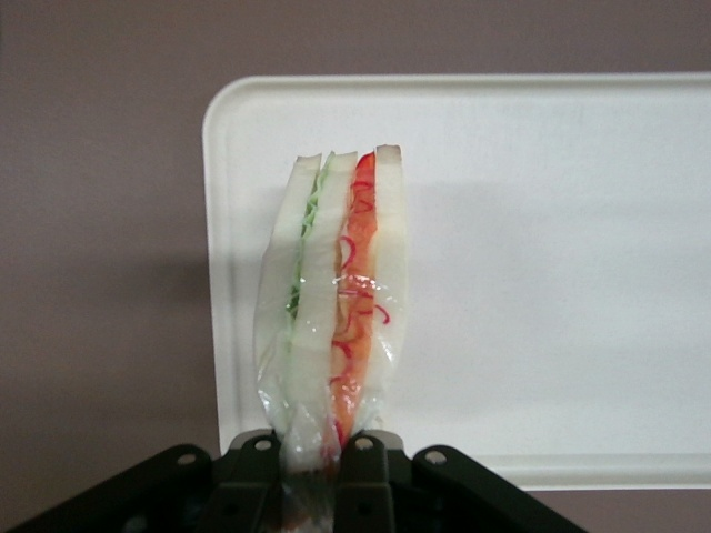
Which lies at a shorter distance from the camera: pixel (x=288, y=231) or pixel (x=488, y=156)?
pixel (x=288, y=231)
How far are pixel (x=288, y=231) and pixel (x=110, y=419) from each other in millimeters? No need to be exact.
226
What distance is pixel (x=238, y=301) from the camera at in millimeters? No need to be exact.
282
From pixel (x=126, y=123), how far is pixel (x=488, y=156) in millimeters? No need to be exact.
229
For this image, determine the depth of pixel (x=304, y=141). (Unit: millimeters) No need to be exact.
269
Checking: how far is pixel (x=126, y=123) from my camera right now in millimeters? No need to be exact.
270
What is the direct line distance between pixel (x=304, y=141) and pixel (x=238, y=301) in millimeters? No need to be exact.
111
